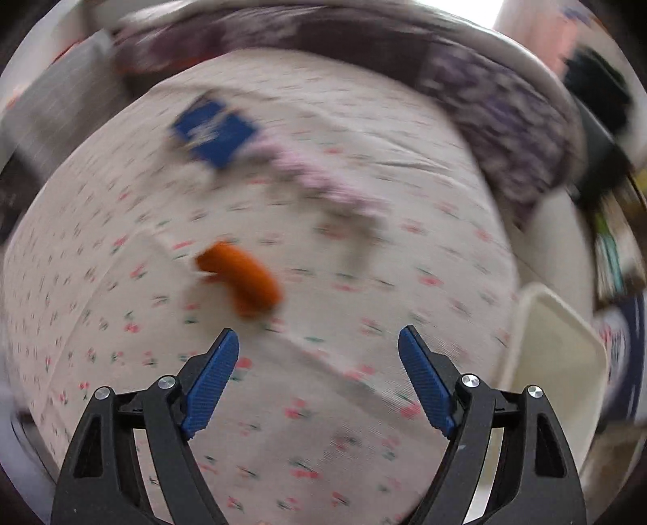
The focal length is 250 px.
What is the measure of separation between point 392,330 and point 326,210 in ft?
0.320

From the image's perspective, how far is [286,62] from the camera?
29.5 centimetres

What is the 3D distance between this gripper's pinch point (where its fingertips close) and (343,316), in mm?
26

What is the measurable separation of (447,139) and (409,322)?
224 millimetres

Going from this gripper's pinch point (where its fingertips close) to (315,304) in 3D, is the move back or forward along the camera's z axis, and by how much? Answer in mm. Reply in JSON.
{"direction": "forward", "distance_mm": 23}

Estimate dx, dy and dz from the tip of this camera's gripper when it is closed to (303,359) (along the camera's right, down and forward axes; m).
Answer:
(-0.009, 0.019, 0.009)

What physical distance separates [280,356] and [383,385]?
64 mm

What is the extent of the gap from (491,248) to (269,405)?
0.672 ft

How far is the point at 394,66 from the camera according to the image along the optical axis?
0.954ft

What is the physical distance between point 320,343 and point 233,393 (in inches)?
2.46

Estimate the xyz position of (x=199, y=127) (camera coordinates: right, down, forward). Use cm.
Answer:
(-11.0, -12.9, 18.4)

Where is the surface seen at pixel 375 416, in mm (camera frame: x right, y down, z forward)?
(33, 88, 125)

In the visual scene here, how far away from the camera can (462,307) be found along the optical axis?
0.152 metres

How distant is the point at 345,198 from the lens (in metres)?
0.173

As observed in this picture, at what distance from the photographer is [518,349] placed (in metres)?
0.139

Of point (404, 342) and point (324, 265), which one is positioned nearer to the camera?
point (404, 342)

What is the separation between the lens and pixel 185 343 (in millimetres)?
140

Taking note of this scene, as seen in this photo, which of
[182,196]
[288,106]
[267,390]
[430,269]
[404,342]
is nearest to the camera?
[404,342]

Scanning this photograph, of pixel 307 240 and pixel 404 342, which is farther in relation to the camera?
pixel 307 240

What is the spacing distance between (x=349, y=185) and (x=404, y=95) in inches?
8.54

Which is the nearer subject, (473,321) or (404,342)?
(404,342)

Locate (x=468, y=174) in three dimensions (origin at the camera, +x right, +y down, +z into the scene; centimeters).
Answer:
(15.4, -9.6, 21.0)

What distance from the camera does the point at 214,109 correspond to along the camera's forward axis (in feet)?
0.603

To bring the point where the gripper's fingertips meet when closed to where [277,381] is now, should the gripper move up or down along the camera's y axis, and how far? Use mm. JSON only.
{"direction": "down", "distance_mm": 32}

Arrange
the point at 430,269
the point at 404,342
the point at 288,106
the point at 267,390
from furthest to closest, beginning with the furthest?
the point at 288,106 → the point at 430,269 → the point at 267,390 → the point at 404,342

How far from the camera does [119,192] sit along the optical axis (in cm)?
19.2

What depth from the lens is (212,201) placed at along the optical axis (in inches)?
7.27
